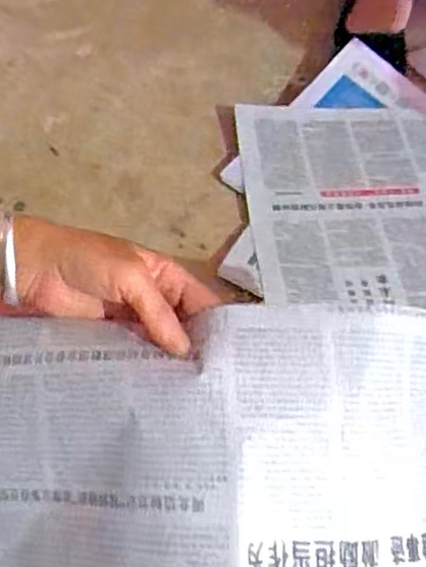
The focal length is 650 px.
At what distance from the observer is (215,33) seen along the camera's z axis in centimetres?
86.6

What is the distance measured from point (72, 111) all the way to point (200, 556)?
0.538 m

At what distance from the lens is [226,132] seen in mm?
747

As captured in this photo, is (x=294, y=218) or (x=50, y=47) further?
(x=50, y=47)

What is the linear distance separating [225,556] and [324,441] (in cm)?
8.2

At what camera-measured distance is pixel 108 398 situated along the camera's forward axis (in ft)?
1.265

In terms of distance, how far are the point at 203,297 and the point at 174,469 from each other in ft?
0.351

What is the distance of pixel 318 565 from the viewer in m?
0.370

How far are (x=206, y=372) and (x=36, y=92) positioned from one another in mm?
519

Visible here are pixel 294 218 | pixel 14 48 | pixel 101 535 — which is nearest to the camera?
pixel 101 535

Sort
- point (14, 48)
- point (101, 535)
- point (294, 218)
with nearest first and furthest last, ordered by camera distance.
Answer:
point (101, 535)
point (294, 218)
point (14, 48)

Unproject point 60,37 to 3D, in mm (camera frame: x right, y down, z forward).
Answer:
(-206, -333, 825)

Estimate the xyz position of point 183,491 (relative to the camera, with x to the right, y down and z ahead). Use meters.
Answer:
(-0.017, 0.110, 0.362)

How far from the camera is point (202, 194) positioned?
696 mm

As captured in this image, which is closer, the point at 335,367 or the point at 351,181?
the point at 335,367

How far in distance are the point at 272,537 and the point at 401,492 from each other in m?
0.086

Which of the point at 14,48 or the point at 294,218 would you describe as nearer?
the point at 294,218

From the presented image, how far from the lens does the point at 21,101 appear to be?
2.421 ft

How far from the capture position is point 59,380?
1.300 ft

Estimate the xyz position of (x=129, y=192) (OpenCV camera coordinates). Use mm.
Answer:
(-91, -100, 686)

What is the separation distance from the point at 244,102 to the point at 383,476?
508 mm

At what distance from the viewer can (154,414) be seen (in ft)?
1.235

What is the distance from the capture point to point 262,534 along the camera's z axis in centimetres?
36.2
